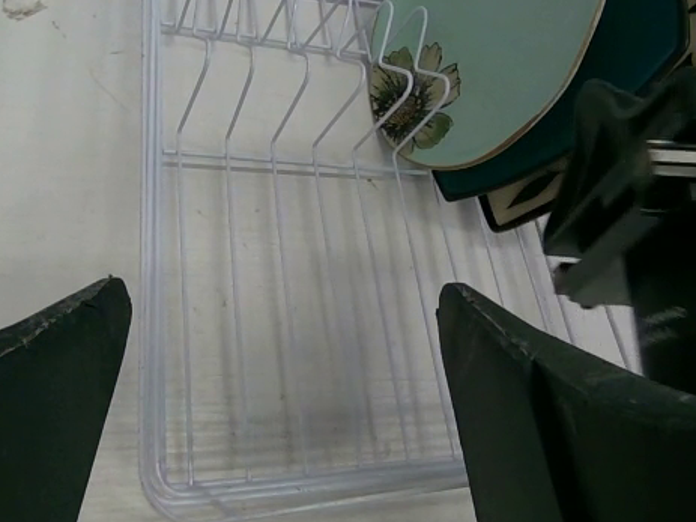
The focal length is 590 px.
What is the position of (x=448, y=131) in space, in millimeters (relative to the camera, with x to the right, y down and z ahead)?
(64, -83, 381)

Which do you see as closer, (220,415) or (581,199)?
(581,199)

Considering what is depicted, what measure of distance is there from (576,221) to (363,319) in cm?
17.9

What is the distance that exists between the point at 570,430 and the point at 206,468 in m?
0.27

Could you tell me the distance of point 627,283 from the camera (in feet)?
0.63

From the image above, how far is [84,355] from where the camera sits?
11.9 centimetres

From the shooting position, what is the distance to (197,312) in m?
0.34

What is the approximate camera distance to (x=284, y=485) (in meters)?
0.32

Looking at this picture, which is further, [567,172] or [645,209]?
[567,172]

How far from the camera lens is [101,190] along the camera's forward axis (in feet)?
1.12

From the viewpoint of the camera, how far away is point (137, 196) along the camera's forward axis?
35.0 centimetres

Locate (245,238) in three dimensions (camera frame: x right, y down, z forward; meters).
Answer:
(-0.064, -0.014, 0.367)

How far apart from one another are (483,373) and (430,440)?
0.26m

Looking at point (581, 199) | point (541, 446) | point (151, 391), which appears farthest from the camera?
point (151, 391)

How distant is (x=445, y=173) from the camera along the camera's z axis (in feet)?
1.34

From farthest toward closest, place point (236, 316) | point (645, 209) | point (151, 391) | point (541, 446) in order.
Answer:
point (236, 316)
point (151, 391)
point (645, 209)
point (541, 446)

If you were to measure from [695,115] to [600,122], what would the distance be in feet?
0.23

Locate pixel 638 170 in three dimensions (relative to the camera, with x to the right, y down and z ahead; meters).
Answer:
(0.084, -0.026, 0.177)

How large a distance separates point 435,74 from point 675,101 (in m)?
0.24

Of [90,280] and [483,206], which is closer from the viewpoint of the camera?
[90,280]

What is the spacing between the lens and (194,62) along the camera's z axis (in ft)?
1.32

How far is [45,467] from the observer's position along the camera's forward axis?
10.3cm

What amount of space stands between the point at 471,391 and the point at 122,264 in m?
0.26
